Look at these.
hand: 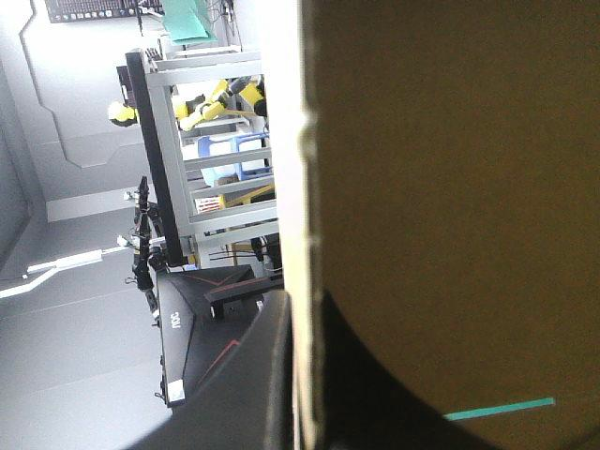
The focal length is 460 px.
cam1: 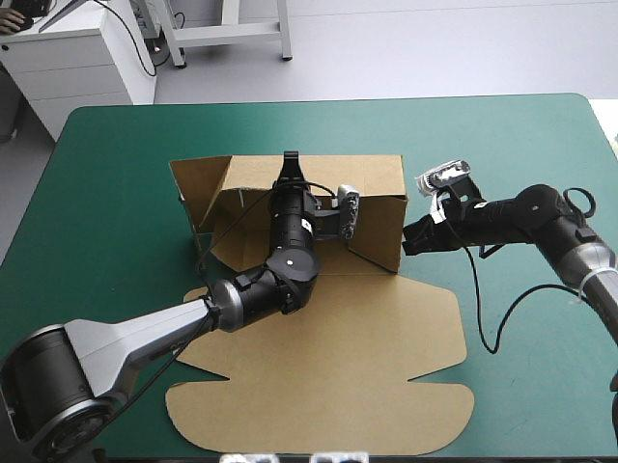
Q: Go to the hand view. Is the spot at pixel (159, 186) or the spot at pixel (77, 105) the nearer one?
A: The spot at pixel (159, 186)
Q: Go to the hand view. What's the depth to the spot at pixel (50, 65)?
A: 4.87m
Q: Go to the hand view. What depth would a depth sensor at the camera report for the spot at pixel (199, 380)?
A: 1.37m
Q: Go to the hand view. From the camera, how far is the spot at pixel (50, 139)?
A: 5.16m
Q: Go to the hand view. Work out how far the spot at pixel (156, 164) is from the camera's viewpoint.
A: 1.68m
